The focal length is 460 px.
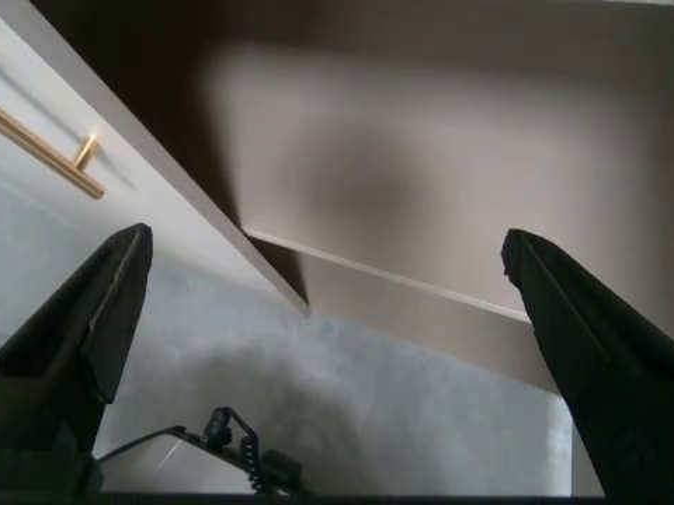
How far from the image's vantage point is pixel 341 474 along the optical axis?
30.02 inches

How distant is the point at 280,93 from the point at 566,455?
2.131 feet

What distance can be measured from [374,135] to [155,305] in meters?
0.643

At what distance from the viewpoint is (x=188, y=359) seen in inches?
34.20

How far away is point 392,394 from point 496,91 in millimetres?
504

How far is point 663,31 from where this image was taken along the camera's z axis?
46.0 centimetres

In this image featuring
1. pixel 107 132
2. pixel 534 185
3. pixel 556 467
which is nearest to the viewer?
pixel 107 132

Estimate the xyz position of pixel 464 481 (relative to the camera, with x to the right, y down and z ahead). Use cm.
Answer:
(19.3, 35.2, 71.9)

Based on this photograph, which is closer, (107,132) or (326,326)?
(107,132)

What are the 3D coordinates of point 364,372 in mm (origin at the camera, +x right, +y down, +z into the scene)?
(46, 207, 798)

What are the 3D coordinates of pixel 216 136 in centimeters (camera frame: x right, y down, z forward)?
(-14.4, -13.9, 54.0)

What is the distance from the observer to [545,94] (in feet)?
1.540

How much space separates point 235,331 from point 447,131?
0.567 meters

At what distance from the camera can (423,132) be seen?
1.590 ft

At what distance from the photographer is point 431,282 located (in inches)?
17.49

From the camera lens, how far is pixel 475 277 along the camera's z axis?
1.428 ft

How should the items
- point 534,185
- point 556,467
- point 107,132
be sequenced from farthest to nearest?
point 556,467
point 534,185
point 107,132

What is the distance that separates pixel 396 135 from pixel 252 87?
0.191m

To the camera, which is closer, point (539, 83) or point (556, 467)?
point (539, 83)

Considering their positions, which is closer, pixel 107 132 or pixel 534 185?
pixel 107 132

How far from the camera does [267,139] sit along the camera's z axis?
0.521 m

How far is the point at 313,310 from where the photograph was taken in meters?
0.833

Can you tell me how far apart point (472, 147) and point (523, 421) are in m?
0.467
